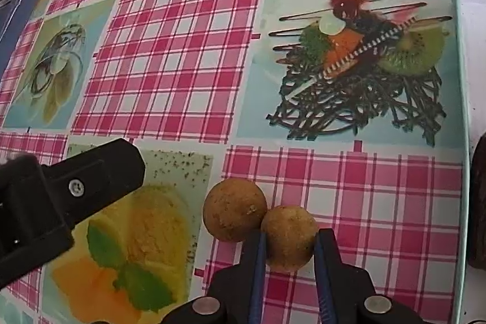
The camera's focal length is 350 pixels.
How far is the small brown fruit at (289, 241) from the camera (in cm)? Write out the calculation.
Physical size ~ 2.4 cm
Edges: (289, 206), (289, 271)
Size in the image = 271 - 206 = 65 px
Depth = focal length * physical size / size in the image = 350 * 2.4 / 65 = 12.9 cm
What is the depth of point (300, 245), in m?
0.118
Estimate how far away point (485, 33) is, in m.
0.139
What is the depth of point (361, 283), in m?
0.088
